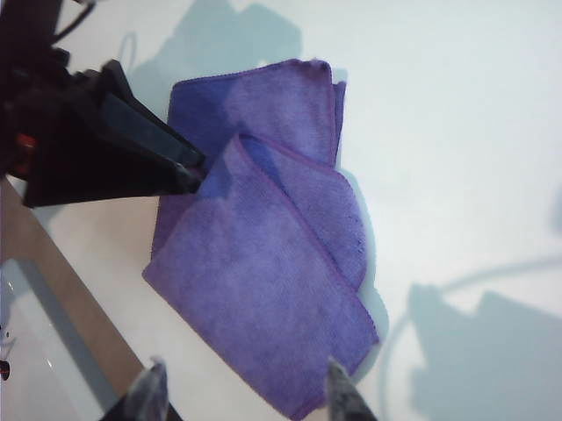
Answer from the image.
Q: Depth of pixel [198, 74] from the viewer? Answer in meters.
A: Around 0.330 m.
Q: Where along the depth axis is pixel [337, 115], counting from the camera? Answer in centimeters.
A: Around 25.5 cm.
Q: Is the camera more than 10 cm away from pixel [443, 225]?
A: Yep.
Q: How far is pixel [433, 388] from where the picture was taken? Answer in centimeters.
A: Around 20.9 cm.
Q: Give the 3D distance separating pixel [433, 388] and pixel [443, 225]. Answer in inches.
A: Around 3.4 in.
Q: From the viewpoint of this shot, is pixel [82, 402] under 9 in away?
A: Nope.
